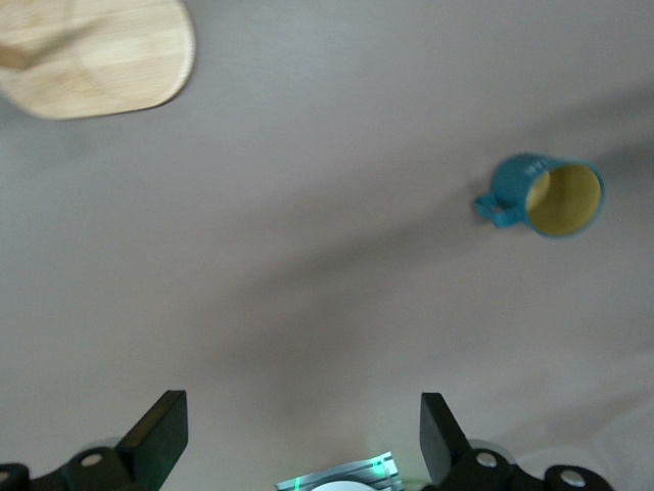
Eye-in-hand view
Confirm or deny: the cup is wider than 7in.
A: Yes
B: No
B: No
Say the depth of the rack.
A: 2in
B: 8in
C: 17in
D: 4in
C: 17in
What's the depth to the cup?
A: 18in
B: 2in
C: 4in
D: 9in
A: 18in
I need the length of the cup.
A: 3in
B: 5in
B: 5in
